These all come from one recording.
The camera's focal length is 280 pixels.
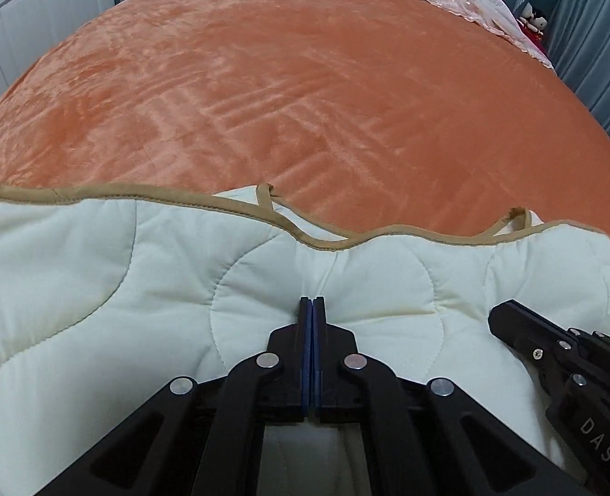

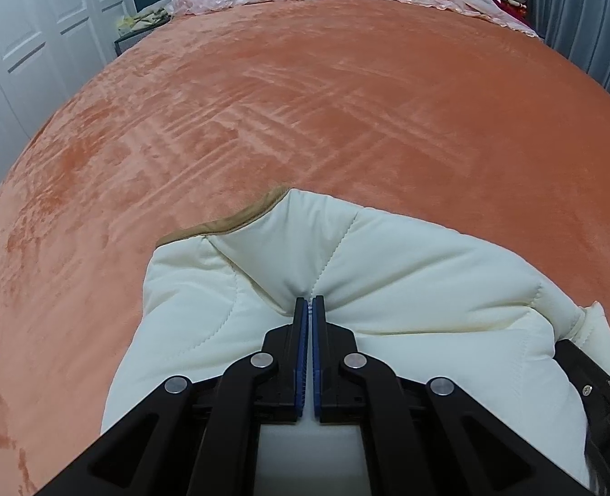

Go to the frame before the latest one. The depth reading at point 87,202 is 126 millimetres.
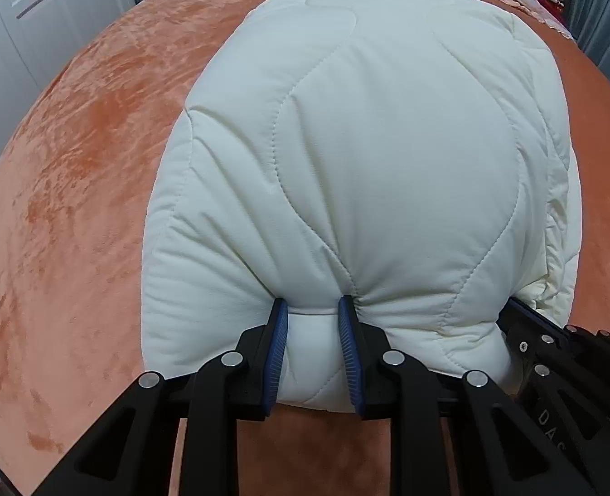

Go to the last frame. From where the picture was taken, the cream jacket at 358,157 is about 81 millimetres away.
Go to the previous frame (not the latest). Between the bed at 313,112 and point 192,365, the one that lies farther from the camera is the bed at 313,112.
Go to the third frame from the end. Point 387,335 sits 124 millimetres from the camera.
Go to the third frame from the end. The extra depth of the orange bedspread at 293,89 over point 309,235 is 70 millimetres.
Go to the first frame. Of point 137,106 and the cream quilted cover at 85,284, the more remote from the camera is point 137,106.
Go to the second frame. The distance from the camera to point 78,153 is 257 millimetres.
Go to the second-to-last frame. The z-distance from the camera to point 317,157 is 208 millimetres.
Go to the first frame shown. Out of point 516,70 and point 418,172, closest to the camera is point 418,172.
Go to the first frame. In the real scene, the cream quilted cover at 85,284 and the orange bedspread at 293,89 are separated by 214 millimetres, point to point.
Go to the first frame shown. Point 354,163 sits 181 millimetres from the camera.
